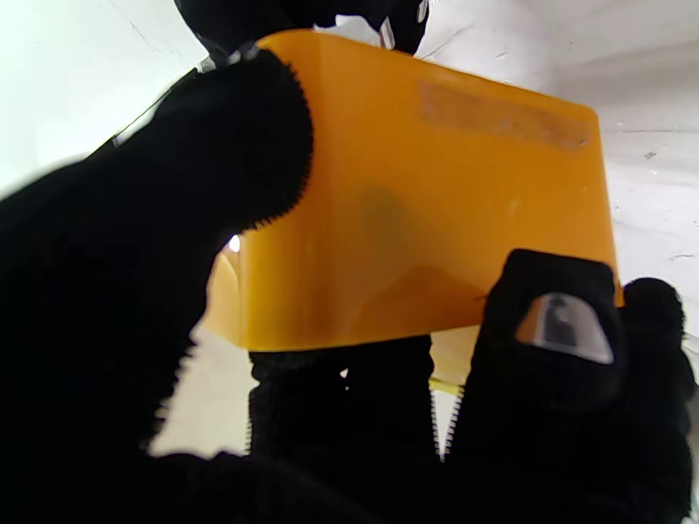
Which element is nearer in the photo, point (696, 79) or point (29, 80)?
point (696, 79)

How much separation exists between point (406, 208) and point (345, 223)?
1.7 centimetres

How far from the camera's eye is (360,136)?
9.7 cm

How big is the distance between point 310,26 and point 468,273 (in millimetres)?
155

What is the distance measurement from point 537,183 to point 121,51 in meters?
1.190

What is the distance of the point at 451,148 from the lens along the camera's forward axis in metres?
0.109

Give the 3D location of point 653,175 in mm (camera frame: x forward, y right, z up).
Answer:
(253, 207, 59)

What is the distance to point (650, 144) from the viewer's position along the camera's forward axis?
23.6cm

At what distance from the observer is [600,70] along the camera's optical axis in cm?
23.0

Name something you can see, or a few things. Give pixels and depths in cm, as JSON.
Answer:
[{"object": "box", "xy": [427, 210], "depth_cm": 10.4}]

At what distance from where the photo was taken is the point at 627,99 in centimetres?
22.9

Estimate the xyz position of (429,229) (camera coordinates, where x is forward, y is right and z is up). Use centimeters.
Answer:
(10.4, 2.1, 0.8)

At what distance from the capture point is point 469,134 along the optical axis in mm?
112

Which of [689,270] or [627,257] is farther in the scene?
[627,257]

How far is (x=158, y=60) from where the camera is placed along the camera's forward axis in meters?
1.059

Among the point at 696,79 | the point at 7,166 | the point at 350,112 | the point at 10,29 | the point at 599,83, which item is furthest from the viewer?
the point at 7,166

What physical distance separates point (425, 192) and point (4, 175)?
1.319m

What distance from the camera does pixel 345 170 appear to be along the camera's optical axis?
0.313 ft
